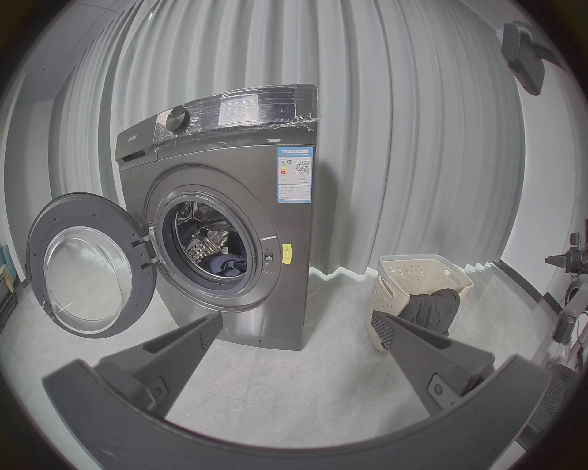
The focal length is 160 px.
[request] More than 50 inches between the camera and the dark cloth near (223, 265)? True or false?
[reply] false
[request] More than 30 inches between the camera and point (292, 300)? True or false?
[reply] false
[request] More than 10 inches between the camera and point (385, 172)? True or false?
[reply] true
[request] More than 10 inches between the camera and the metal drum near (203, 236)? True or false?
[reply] true
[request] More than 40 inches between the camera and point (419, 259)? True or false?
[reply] false
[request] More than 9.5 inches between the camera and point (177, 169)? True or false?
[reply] true
